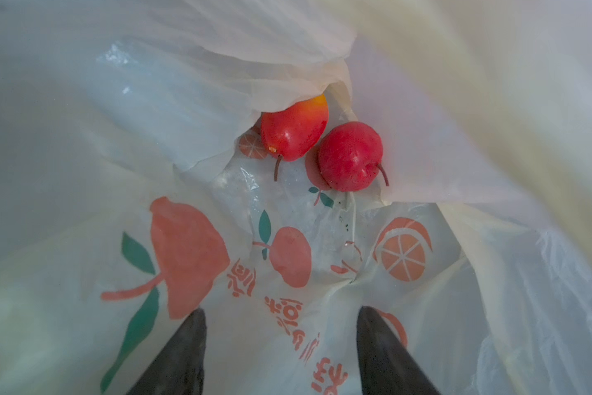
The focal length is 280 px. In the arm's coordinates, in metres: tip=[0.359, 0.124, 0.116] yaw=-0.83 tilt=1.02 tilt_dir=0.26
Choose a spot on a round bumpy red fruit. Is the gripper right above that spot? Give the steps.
Round bumpy red fruit: at (351, 146)
Spot straight below the gripper: (178, 302)
Gap right in the image ~ 0.144 m
Gap up in the image ~ 0.130 m
Image right, in the arm's axes = (cos(yaw), sin(yaw)) = (cos(-0.83), sin(-0.83)) = (0.675, -0.738)
Image up, in the arm's axes = (-sin(yaw), cos(yaw)) = (0.738, 0.675)
Move = gap right * image right + gap up * image up = 0.144 * (0.675, -0.738) + 0.130 * (0.738, 0.675) = (0.193, -0.019) m
Goal = tip + move = (0.359, 0.124) + (0.193, -0.019) = (0.552, 0.105) m
Distance to move = sqrt(0.193**2 + (-0.019)**2) = 0.194 m
Lined up (within 0.02 m)? 0.194 >= 0.02, so no
